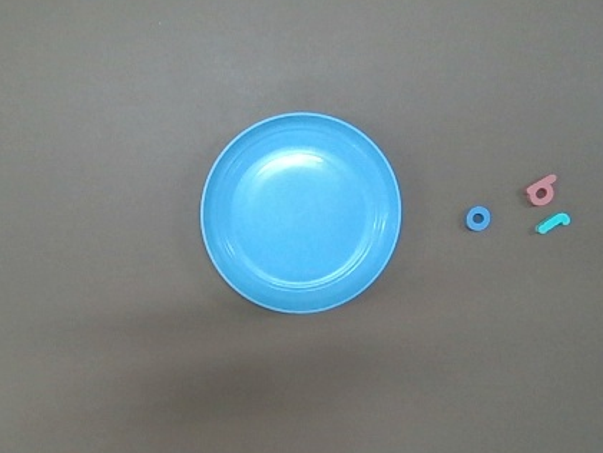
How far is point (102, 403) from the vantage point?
57.2 cm

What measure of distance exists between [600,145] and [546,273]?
0.14m

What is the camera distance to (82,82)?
0.54 meters

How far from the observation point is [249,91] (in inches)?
22.07

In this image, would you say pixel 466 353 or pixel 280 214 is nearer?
pixel 280 214

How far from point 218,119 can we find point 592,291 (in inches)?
16.97

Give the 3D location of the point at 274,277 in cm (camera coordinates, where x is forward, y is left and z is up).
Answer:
(57.1, 2.9, -5.3)

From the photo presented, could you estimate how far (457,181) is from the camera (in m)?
0.59

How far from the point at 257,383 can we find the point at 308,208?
0.639 ft

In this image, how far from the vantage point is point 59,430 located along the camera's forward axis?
57.0 centimetres

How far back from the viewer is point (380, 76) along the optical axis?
0.57 m

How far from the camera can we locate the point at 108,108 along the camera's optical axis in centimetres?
54.7

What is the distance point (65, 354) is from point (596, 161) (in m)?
0.59

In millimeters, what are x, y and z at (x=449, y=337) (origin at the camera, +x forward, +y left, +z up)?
(603, -156, -119)

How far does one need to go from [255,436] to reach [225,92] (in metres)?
0.36

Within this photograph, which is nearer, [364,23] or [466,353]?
[364,23]

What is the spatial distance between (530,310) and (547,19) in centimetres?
29.2

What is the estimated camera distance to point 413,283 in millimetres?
594

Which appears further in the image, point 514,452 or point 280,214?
point 514,452

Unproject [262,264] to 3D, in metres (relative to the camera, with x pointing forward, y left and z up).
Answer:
(0.570, 0.041, -0.040)

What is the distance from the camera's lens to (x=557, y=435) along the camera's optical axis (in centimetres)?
62.4
